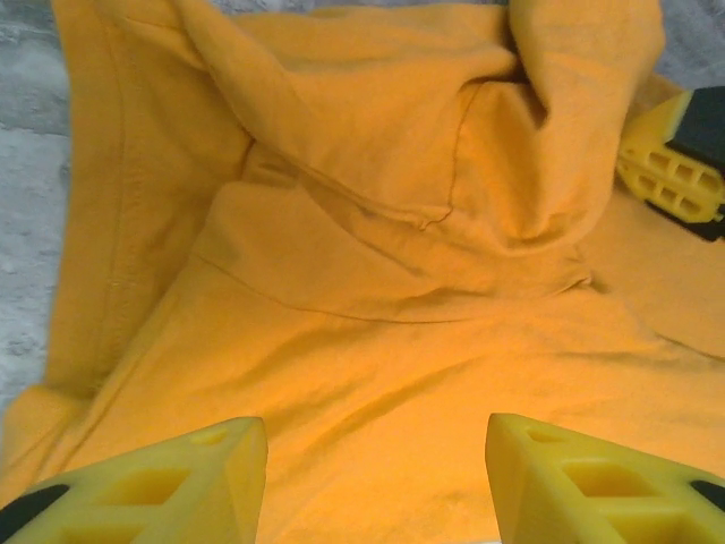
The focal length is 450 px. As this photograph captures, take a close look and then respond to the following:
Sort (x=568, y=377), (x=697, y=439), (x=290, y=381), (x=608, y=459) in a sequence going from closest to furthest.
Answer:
(x=608, y=459) < (x=290, y=381) < (x=568, y=377) < (x=697, y=439)

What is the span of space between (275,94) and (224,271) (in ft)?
0.21

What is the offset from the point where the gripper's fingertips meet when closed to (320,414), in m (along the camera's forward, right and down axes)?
(0.076, -0.020, 0.019)

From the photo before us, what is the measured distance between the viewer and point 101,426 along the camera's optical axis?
0.458ft

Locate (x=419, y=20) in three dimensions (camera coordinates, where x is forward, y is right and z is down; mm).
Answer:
(189, 22, -108)

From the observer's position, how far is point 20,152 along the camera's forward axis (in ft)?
0.48

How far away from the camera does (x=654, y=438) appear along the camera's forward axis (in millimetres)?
267

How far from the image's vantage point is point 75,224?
0.493 feet

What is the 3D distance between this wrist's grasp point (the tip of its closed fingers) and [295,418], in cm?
7.9

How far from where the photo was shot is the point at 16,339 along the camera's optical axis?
14.3 centimetres

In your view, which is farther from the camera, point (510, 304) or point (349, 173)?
point (510, 304)

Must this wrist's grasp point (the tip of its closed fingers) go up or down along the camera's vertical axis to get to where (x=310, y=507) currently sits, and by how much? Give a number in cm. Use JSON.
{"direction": "down", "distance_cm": 5.5}

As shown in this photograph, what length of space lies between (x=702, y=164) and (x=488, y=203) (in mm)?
99

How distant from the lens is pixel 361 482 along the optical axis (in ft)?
0.60

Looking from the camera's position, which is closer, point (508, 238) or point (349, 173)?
point (349, 173)

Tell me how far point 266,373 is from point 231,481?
8.9 cm

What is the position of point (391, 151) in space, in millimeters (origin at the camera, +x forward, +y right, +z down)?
(175, 9, -48)

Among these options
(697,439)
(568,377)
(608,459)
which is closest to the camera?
(608,459)

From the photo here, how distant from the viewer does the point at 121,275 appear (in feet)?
0.51

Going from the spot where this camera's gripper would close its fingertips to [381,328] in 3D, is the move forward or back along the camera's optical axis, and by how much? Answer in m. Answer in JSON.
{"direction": "forward", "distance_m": 0.091}

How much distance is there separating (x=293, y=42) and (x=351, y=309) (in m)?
0.11

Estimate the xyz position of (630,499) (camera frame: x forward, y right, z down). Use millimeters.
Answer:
(58, 35, 30)

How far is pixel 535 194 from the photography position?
0.20 meters

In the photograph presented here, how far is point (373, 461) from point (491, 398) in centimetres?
6.6

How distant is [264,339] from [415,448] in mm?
83

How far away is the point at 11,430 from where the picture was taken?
0.14 metres

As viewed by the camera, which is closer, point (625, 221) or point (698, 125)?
point (698, 125)
